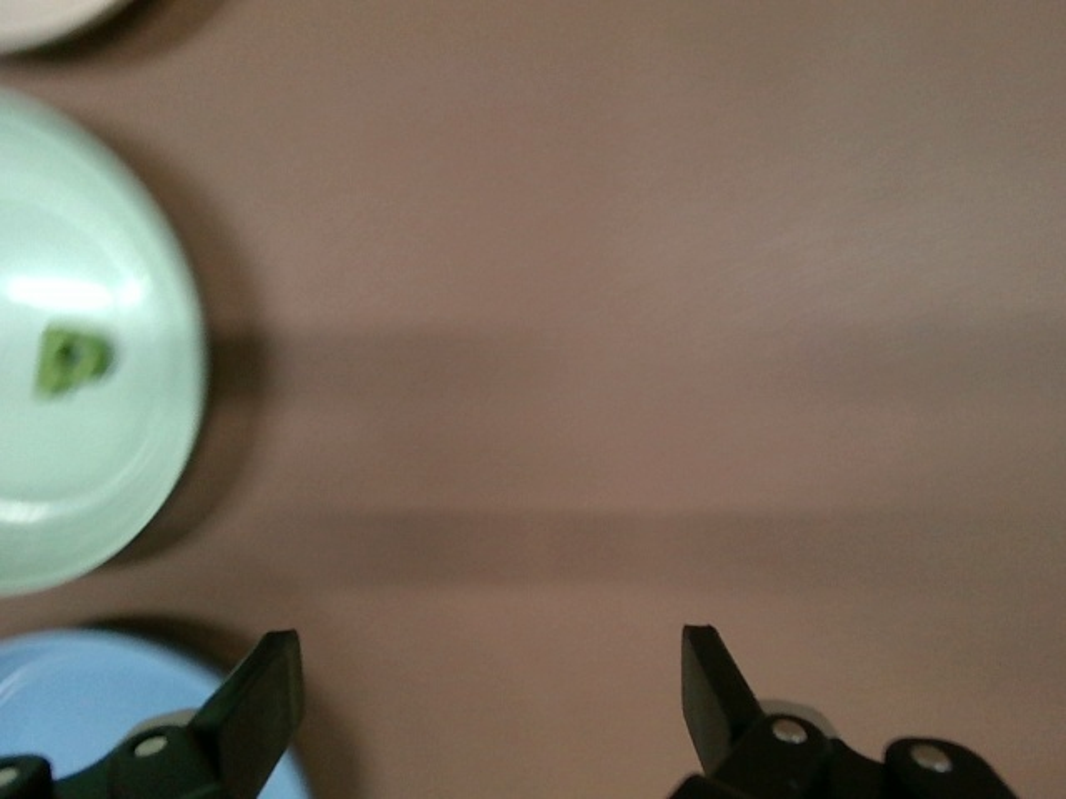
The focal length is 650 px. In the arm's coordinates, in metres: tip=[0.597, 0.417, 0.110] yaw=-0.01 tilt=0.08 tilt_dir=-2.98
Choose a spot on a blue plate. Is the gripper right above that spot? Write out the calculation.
Blue plate: at (79, 689)
Where the gripper would land: (529, 508)
Gap right in the image ≈ -0.204 m
Gap up in the image ≈ -0.082 m
Image right, in the arm's axes = (cos(yaw), sin(yaw)) = (cos(-0.01), sin(-0.01)) = (1.000, -0.010)
Image up, in the arm's axes = (-sin(yaw), cos(yaw)) = (0.010, 1.000)
Move = gap right × image right + gap up × image up = -0.204 × (1.000, -0.010) + (-0.082) × (0.010, 1.000) = (-0.205, -0.080) m
Goal = tip + move = (0.597, 0.417) + (-0.205, -0.080) = (0.392, 0.337) m
Length of the move = √((-0.205)² + (-0.080)²) = 0.220 m
Lined up (within 0.02 m)? 0.220 ≥ 0.02, so no
